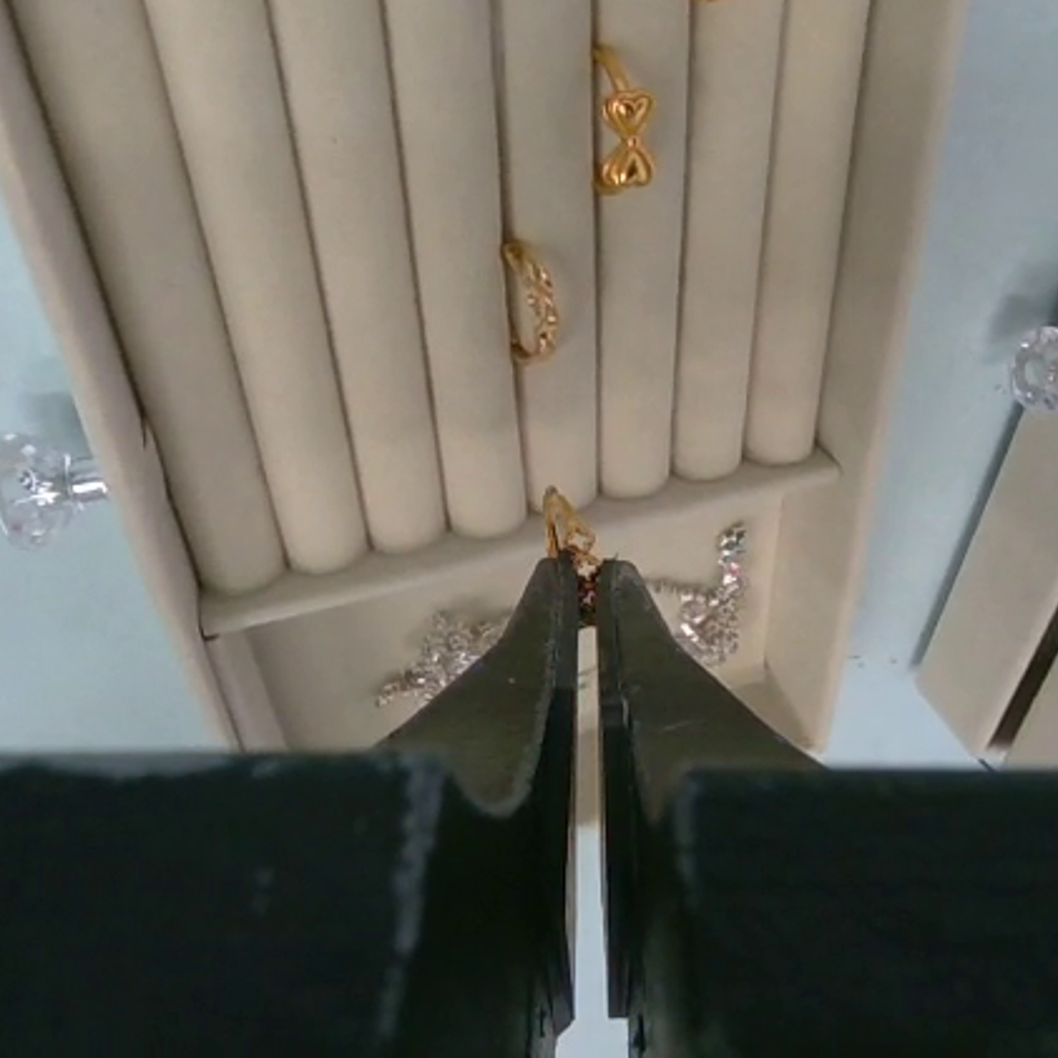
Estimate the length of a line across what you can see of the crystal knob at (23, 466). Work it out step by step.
Physical size ≈ 1.6 cm
Edges: (0, 436), (66, 521)
Size in the image = √((66 − 0)² + (521 − 436)²) = 108 px
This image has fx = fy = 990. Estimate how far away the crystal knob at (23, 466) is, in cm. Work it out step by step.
Distance from the camera = focal length × physical size / size in the image = 990 × 1.6 / 108 = 14.7 cm
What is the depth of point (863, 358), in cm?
18.5
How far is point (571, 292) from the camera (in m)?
0.165
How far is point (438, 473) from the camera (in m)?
0.176
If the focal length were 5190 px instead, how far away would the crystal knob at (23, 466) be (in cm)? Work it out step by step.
Distance from the camera = focal length × physical size / size in the image = 5190 × 1.6 / 108 = 76.9 cm
